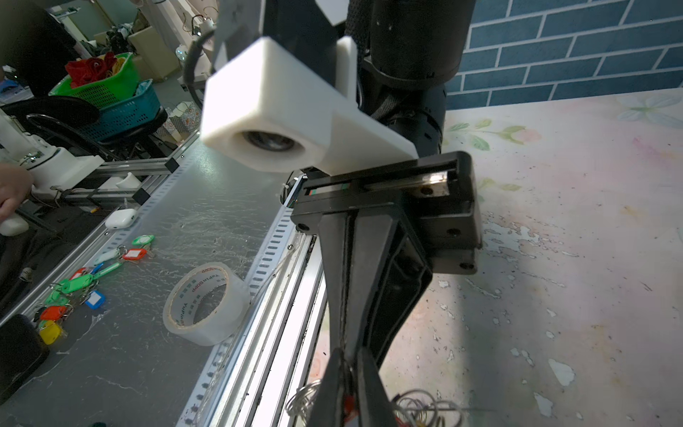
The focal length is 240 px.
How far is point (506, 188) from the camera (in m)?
0.374
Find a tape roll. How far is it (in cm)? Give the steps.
Location: (212, 274)
Edge pixels: (175, 285), (240, 322)
Size in the image = √((240 − 175)² + (322 − 285)²) = 75 px
Physical size ≈ 10.2 cm
Depth = focal length × physical size / size in the image = 240 × 10.2 / 75 = 32.6 cm
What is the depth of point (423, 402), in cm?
23.5
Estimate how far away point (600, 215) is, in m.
0.315
